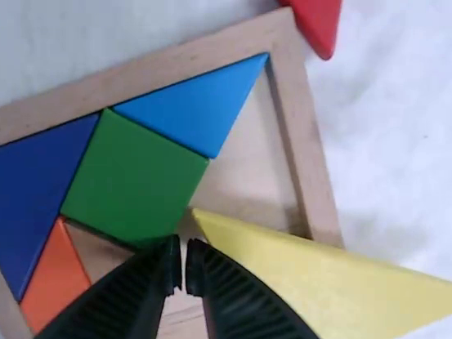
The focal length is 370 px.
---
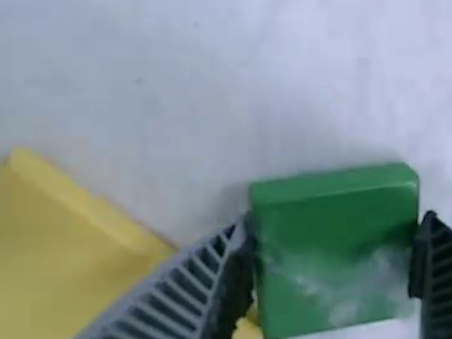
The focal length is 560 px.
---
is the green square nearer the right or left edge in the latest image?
Right.
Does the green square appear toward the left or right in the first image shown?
Left.
